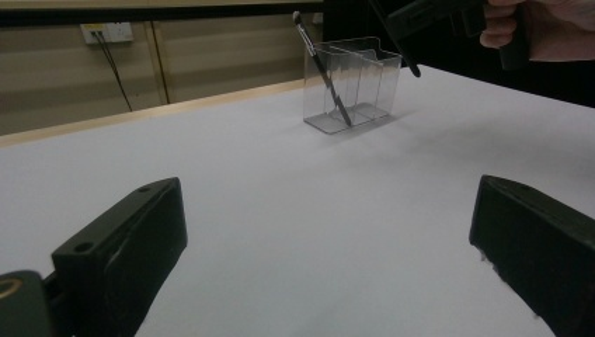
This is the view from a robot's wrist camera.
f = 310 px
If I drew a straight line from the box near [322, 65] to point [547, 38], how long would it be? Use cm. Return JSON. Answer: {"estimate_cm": 22}
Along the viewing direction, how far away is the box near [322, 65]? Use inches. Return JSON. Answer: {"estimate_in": 14}
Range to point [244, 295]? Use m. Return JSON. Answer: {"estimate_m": 0.19}
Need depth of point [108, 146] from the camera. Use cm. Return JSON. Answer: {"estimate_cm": 35}
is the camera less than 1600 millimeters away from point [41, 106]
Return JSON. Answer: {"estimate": true}
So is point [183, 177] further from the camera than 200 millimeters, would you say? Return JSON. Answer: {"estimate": true}
